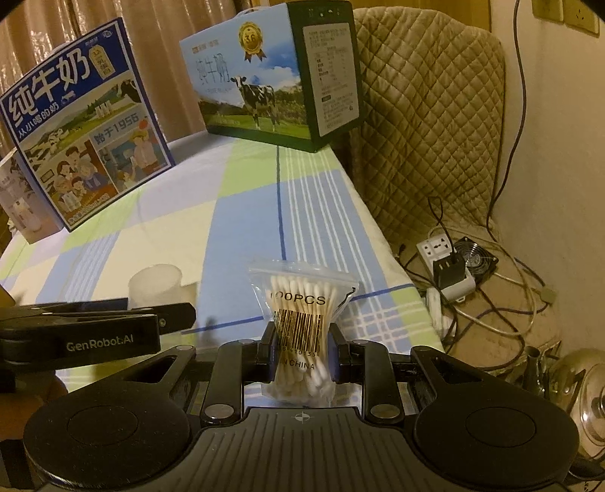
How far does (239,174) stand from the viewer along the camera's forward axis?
35.0 cm

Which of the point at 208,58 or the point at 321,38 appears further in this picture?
the point at 208,58

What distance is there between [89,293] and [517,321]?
72.9 centimetres

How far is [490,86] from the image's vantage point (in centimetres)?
42.7

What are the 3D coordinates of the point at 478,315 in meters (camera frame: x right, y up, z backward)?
(0.361, -0.107, -0.488)

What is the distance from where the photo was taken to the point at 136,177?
0.390 meters

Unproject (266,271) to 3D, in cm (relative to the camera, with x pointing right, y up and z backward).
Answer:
(-2.0, -0.5, -15.9)

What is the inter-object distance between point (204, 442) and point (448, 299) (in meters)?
0.537

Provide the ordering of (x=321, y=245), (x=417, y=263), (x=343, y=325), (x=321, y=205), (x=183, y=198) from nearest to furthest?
(x=343, y=325) → (x=321, y=245) → (x=321, y=205) → (x=183, y=198) → (x=417, y=263)

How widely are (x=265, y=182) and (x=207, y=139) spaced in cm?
23.7

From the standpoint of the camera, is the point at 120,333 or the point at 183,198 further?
the point at 183,198

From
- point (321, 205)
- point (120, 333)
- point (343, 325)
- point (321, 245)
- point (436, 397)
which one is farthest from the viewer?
point (321, 205)

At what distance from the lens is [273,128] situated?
0.367 meters

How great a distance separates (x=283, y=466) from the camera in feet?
0.138

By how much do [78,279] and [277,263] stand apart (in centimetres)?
29.0

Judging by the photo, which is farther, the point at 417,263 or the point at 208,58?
the point at 417,263

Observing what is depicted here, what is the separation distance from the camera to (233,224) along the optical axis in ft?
0.927

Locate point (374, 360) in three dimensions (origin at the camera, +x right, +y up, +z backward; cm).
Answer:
(2.3, -3.0, -8.2)

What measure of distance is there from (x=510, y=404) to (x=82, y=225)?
0.530m

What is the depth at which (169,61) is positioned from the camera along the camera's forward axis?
979 mm

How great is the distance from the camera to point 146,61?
937 millimetres

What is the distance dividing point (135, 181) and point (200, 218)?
20.0 cm

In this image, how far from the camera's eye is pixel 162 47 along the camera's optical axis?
923mm
